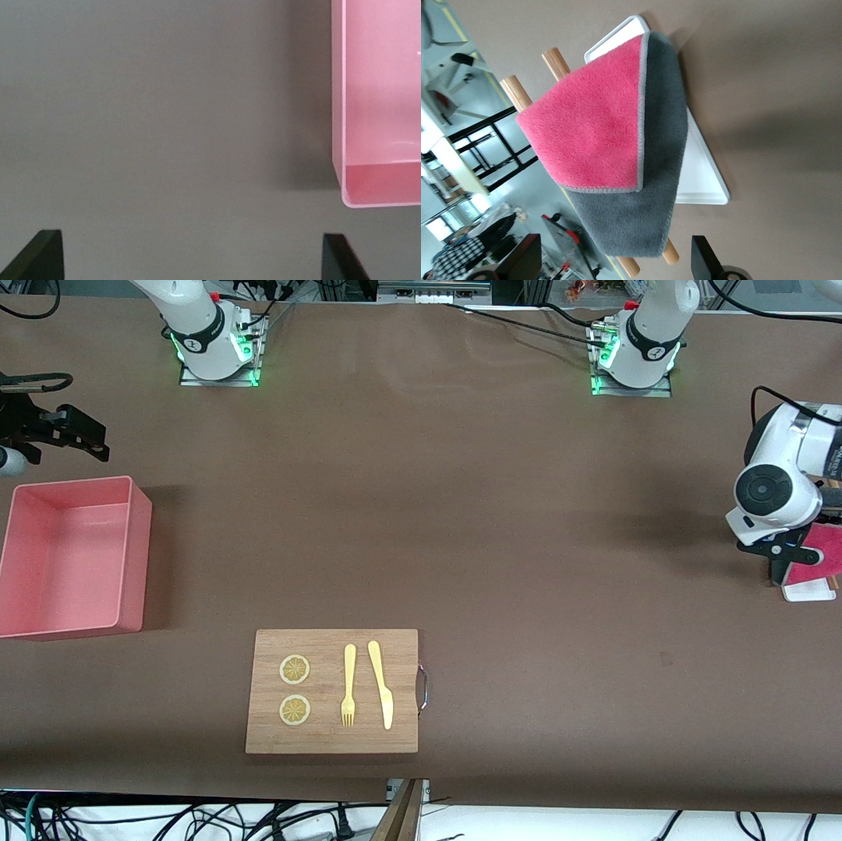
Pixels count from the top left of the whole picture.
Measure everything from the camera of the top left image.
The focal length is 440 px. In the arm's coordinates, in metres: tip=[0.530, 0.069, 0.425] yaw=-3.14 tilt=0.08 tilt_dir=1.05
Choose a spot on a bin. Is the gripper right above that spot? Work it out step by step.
Bin: pixel (337, 56)
Where the gripper would land: (226, 67)
Offset right in the picture ≈ 0.131 m
Offset up in the picture ≈ 0.023 m
Picture right, in the arm's axes = (cos(yaw), sin(yaw)) = (cos(-3.14), sin(-3.14)) = (-1.000, -0.002)
Picture up, in the arm's axes = (-sin(yaw), cos(yaw)) = (0.002, -1.000)
Move = offset right * picture right + offset up * picture up = 0.131 * (-1.000, -0.002) + 0.023 * (0.002, -1.000) = (-0.131, -0.023) m
Goal = tip + move = (0.530, 0.069) + (-0.131, -0.023) = (0.399, 0.046) m
Length of the move = sqrt((-0.131)^2 + (-0.023)^2) = 0.133 m
Lined up (within 0.02 m)? 0.133 >= 0.02, so no
